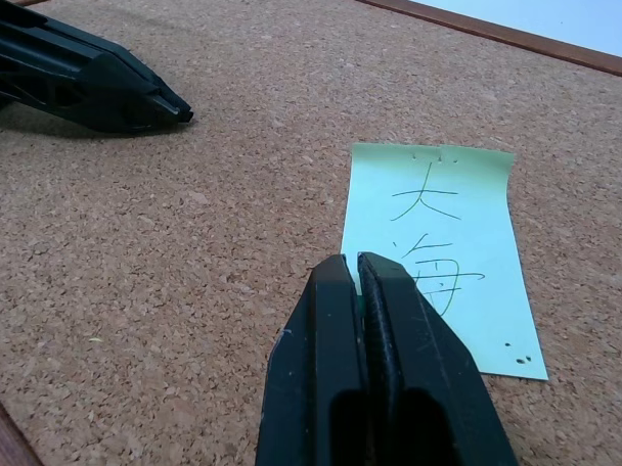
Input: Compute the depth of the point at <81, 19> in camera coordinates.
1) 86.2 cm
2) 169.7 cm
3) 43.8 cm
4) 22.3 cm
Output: 4) 22.3 cm
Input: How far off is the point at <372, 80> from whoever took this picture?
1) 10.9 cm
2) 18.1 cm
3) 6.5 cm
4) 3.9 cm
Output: 2) 18.1 cm
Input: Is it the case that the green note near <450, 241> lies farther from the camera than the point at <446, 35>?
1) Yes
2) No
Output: 2) No
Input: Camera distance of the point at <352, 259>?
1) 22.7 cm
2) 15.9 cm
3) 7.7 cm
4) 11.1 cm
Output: 4) 11.1 cm
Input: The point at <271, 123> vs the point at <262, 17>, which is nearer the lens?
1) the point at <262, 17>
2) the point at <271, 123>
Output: 2) the point at <271, 123>
